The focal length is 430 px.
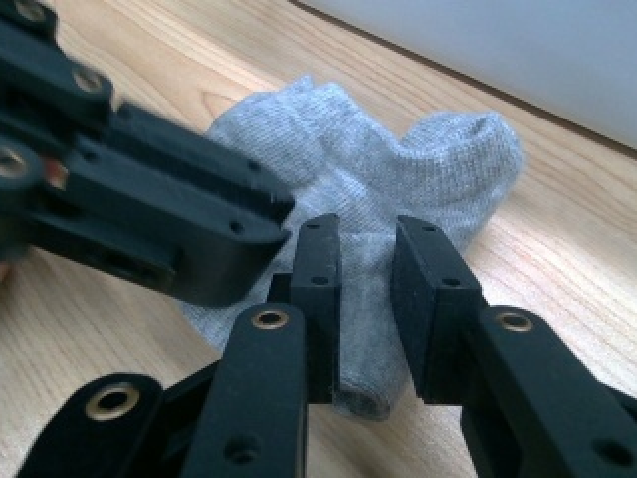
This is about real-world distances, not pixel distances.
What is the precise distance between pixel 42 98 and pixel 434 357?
0.09 metres

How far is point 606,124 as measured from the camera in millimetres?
135

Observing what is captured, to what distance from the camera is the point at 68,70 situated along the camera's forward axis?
0.09 metres

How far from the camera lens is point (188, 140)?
0.09 m

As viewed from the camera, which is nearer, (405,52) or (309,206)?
(309,206)

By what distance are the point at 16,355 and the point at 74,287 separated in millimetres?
22

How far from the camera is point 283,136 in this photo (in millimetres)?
104

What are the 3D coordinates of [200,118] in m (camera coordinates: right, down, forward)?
(-0.044, -0.045, 0.162)

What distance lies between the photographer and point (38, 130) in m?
0.09

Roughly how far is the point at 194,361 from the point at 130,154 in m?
0.05

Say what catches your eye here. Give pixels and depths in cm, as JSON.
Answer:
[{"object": "sock", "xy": [389, 170], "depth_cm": 9.9}]

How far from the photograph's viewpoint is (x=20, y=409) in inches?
4.24

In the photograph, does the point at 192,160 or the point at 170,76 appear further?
the point at 170,76

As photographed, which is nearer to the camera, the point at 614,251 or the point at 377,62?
the point at 614,251

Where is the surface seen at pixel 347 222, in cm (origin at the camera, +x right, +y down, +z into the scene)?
(0.7, -0.4, 10.1)

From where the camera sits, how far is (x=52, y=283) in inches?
4.99

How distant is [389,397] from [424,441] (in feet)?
0.07

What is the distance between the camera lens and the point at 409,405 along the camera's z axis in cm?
10.2
